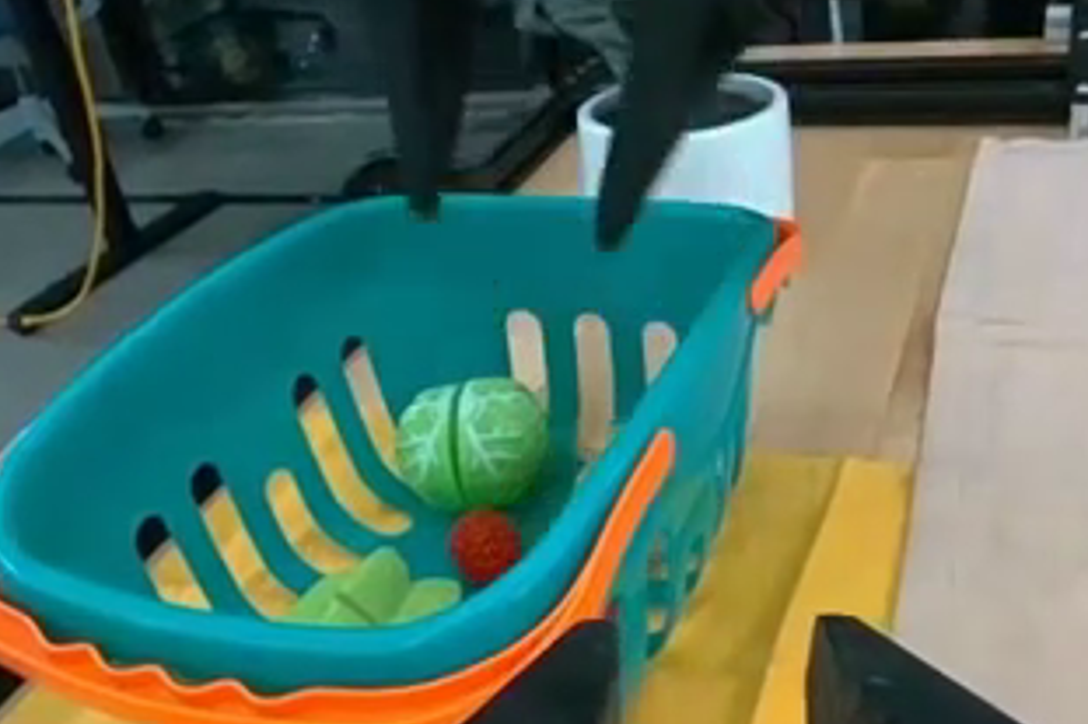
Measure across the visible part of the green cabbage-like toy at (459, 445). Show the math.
Real span ≈ 5.0 cm
Opposite edges: (399, 454), (549, 434)
Span in the image = sqrt((549 - 399)^2 + (454 - 434)^2) = 151 px
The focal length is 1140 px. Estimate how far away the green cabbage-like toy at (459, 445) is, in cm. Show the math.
Depth = focal length * real span / span in the image = 1140 * 5.0 / 151 = 37.7 cm
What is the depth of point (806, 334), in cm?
47.9
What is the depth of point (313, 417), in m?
0.399
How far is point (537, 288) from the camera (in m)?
0.404
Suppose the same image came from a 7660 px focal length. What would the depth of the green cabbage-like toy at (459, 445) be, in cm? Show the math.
Depth = focal length * real span / span in the image = 7660 * 5.0 / 151 = 253.6 cm
